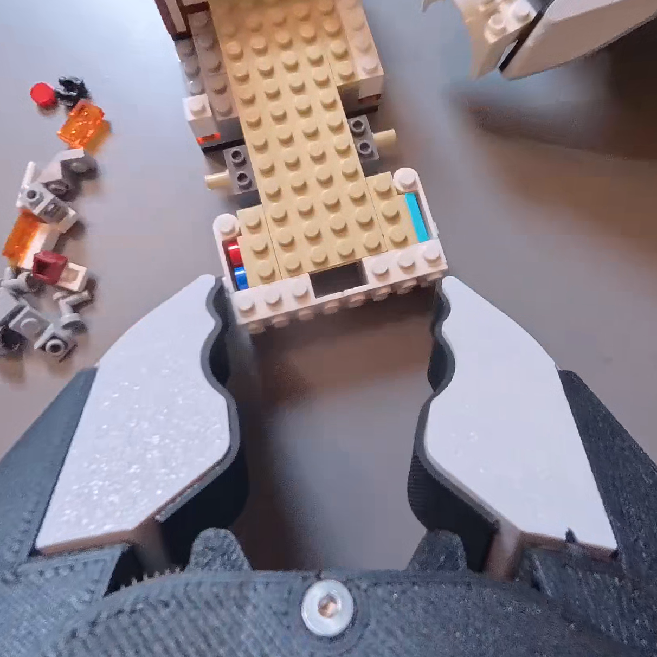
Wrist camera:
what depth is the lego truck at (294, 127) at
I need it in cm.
13.2 cm
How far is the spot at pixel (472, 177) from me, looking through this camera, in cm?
15.3 cm
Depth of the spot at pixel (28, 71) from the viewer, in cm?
15.5 cm
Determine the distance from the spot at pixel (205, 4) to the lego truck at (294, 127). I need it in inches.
2.0 in
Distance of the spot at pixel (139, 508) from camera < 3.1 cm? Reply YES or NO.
NO
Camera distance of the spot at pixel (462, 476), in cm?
7.0 cm
